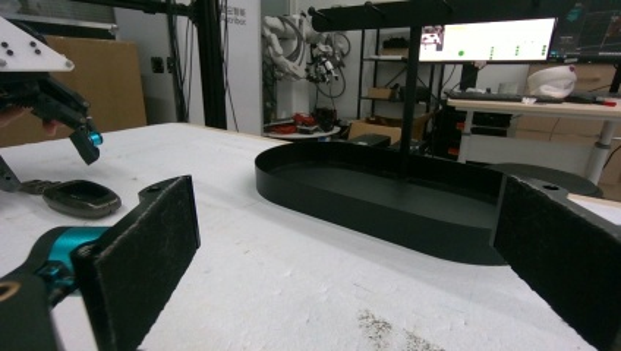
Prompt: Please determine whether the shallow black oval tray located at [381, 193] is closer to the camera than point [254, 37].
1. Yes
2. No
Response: 1.

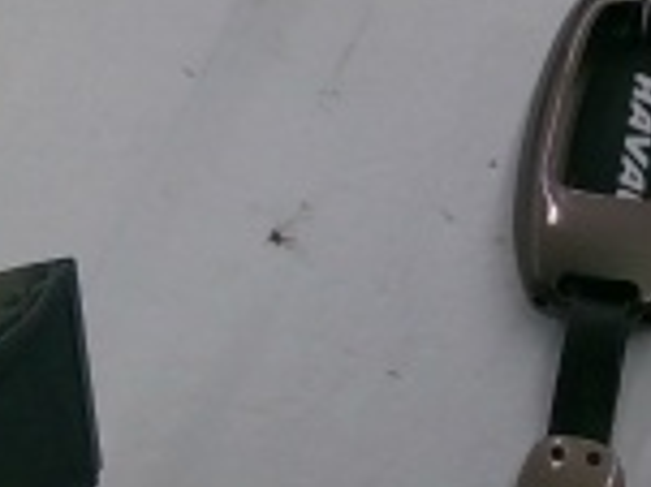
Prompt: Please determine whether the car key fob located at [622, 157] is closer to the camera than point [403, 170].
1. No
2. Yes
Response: 2.

